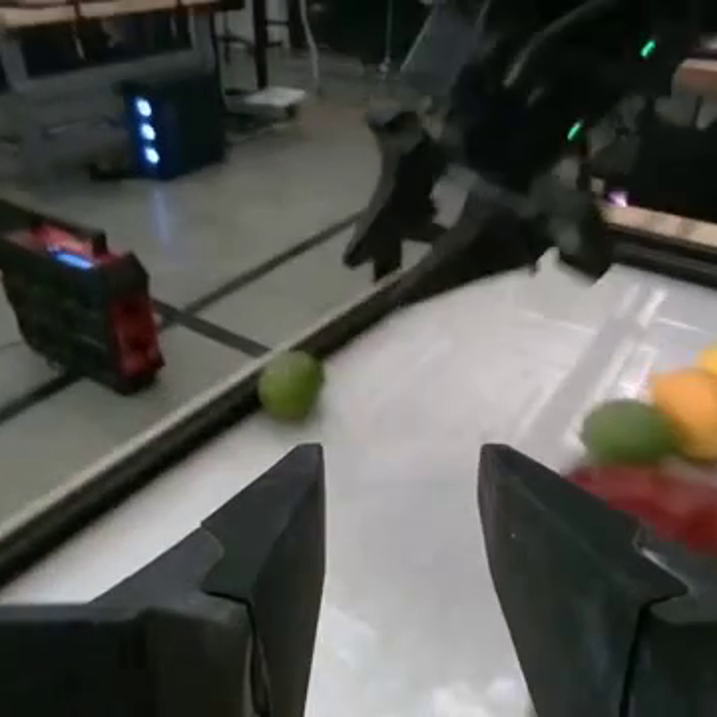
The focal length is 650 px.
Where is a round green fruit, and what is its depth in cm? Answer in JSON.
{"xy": [626, 435], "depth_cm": 42.3}
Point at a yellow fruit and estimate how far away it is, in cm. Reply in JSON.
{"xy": [698, 399], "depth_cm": 43.1}
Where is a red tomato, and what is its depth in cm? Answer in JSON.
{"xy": [692, 514], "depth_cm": 36.7}
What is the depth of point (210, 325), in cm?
215.4
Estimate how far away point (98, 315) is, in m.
1.712
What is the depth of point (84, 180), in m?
3.345
